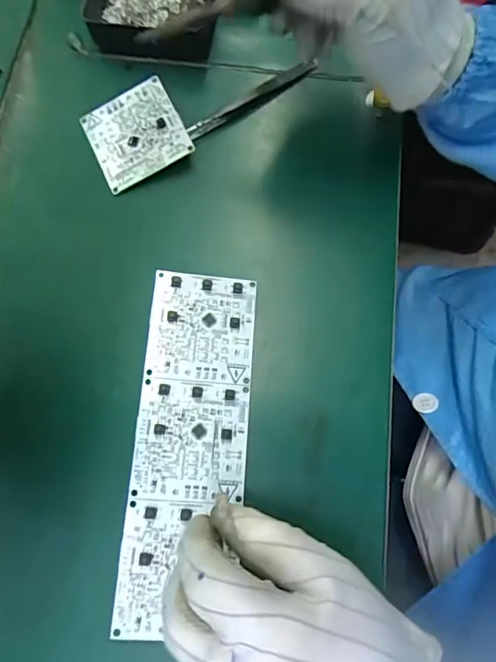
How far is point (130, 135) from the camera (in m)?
0.333
